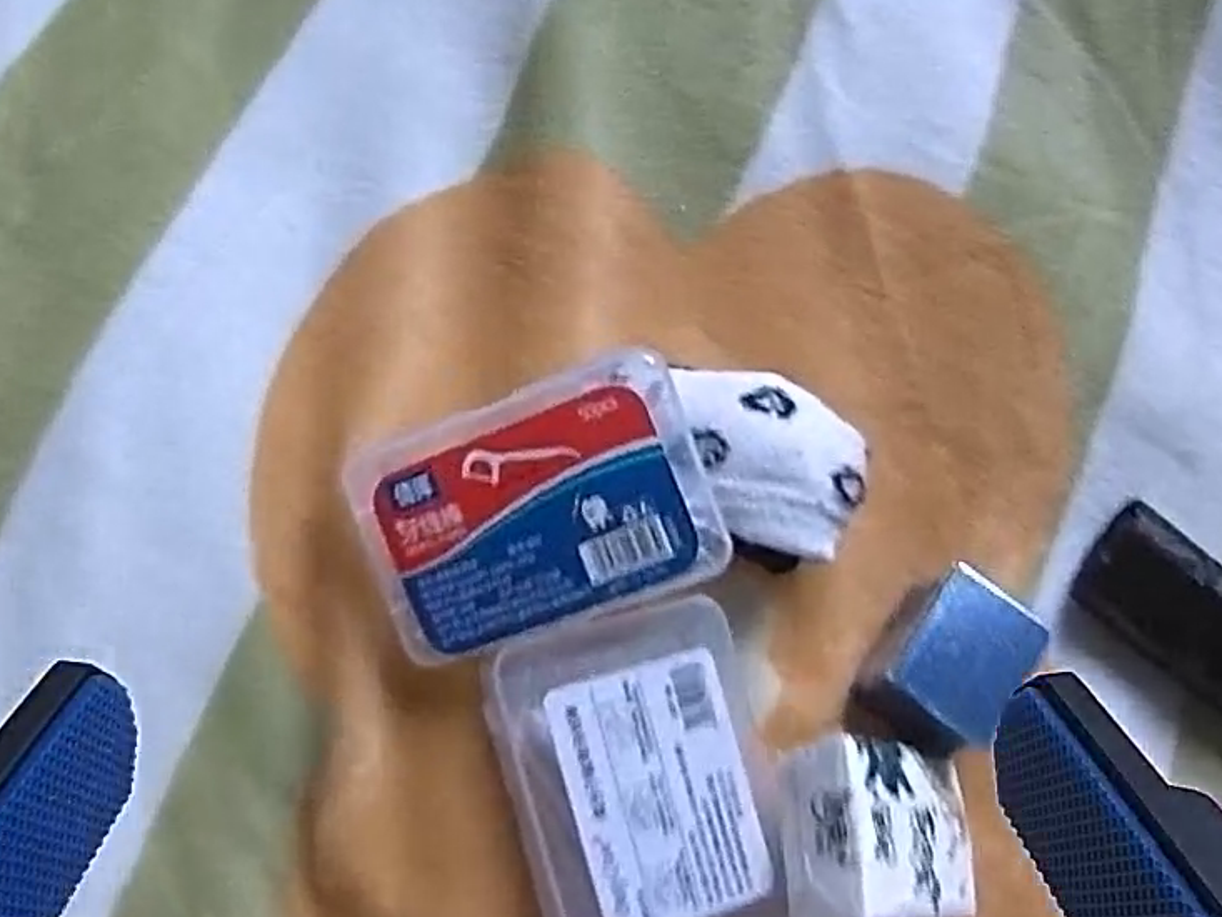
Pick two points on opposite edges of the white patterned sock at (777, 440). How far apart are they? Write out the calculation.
True size: about 4.8 cm
Edge pixels: (752, 371), (823, 562)
Size in pixels = sqrt((823 - 752)^2 + (562 - 371)^2) = 204 px
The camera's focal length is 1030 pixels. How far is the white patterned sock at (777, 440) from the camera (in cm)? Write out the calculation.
Distance from the camera = focal length * true size / size in pixels = 1030 * 4.8 / 204 = 24.2 cm
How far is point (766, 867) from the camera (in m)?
0.21
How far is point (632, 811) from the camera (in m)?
0.21
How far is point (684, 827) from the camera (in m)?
0.21
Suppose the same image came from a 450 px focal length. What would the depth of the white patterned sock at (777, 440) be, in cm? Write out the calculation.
Distance from the camera = focal length * true size / size in pixels = 450 * 4.8 / 204 = 10.6 cm
